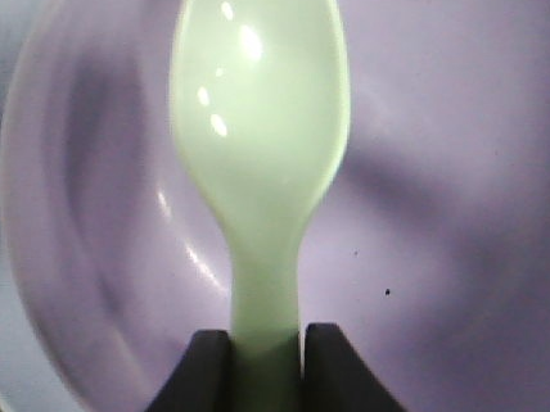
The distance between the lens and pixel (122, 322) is 148 millimeters.
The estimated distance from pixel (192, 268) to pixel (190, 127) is 61 millimeters.
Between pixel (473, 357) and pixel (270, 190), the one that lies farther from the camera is pixel (473, 357).
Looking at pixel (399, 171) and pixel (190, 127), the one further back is pixel (399, 171).
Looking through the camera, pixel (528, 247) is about 153 millimeters away.
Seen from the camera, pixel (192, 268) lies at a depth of 167 millimeters.
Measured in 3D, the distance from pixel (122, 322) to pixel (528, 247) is 97 millimeters.
